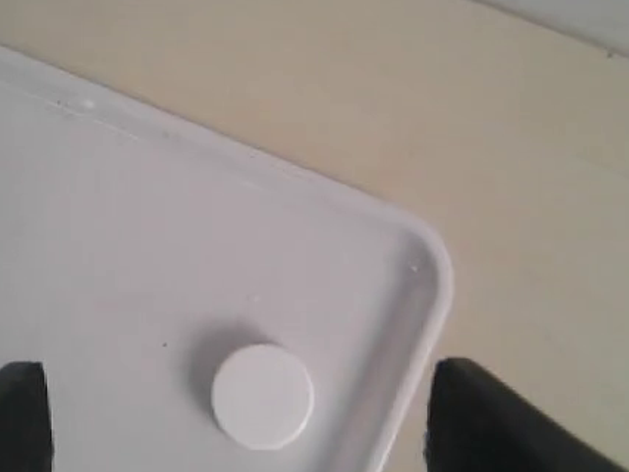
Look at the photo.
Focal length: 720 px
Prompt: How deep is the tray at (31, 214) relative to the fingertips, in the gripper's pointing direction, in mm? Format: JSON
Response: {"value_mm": 202}

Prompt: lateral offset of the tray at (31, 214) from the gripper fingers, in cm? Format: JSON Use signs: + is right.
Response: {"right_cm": -8.9}

